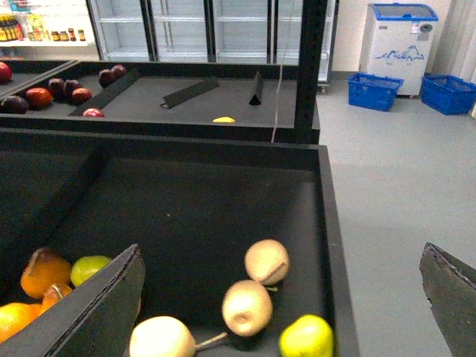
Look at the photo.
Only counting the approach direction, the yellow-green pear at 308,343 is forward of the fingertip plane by 194 millimeters.
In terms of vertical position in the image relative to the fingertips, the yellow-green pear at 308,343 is further down.
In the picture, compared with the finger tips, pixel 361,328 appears lower.
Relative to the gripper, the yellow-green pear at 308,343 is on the right.
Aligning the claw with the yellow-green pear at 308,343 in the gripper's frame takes 71 millimeters right and 335 millimeters down.
